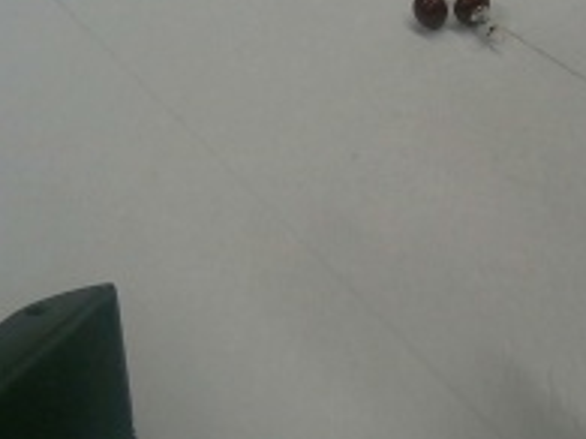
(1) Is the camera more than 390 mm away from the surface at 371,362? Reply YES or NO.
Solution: NO.
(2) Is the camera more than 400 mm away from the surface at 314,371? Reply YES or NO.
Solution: NO.
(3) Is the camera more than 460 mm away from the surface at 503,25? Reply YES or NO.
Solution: NO.
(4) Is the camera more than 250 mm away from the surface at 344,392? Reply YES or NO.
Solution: NO.
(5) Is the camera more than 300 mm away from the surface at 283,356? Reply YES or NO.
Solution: NO.
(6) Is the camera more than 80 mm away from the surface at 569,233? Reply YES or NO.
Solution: YES.
